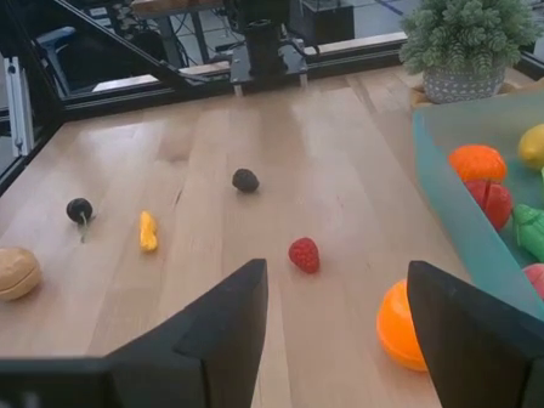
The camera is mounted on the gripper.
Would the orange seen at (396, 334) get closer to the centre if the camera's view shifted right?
Yes
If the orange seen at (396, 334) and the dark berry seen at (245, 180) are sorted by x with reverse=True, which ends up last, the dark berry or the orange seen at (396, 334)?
The dark berry
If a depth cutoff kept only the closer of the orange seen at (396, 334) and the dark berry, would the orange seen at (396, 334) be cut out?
No
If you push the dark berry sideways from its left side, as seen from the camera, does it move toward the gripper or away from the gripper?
Toward the gripper
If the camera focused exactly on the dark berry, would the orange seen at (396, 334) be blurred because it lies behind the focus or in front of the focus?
In front of the focus
